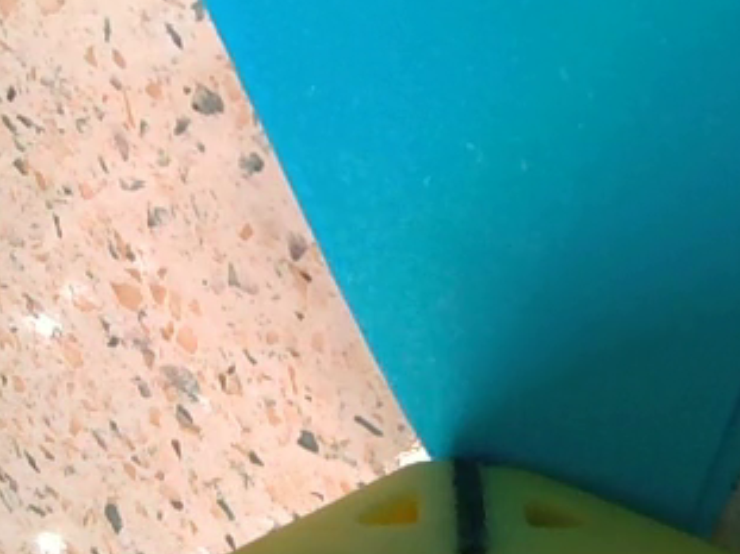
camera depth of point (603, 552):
3 in.
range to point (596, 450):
3 in.
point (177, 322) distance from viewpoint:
5 in.
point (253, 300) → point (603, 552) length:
2 in.
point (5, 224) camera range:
5 in.
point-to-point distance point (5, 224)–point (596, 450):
3 in.
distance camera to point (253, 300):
4 in.
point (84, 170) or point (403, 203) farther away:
Point (84, 170).
